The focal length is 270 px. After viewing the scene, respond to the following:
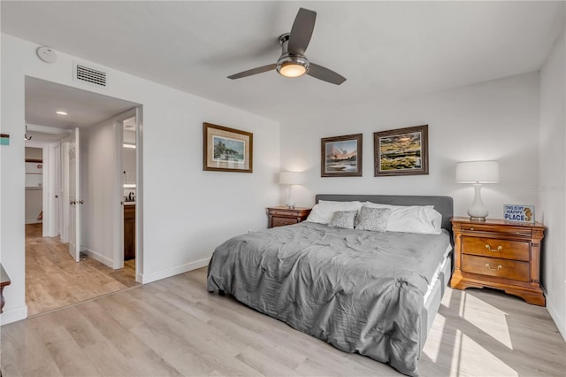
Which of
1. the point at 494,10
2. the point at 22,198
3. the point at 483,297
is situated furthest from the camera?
the point at 483,297

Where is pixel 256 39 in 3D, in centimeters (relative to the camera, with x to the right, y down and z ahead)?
(-23, -131, 238)

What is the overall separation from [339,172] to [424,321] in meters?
3.10

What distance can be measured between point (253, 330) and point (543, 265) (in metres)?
3.03

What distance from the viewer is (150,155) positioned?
3.35m

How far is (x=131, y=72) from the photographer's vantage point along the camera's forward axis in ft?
10.1

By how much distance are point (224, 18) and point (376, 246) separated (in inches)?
92.2

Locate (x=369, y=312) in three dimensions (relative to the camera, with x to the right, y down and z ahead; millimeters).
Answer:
(584, 842, 1831)

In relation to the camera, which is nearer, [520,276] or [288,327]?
[288,327]

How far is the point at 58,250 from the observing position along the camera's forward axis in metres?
4.82

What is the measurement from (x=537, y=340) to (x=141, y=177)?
13.5 feet

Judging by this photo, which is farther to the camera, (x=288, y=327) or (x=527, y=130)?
(x=527, y=130)

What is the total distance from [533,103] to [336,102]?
235cm

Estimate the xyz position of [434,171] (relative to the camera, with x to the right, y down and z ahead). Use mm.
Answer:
(2114, -240, 3768)

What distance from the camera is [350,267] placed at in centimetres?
203

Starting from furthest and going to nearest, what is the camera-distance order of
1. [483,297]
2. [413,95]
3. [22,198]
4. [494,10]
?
[413,95]
[483,297]
[22,198]
[494,10]

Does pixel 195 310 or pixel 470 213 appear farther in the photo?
pixel 470 213

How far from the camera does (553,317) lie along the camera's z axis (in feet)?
7.82

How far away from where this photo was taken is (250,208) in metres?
4.80

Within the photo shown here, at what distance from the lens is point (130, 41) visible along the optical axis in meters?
2.42

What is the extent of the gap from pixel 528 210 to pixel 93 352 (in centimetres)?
437

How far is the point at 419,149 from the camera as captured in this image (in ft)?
12.7

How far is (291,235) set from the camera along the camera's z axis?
118 inches
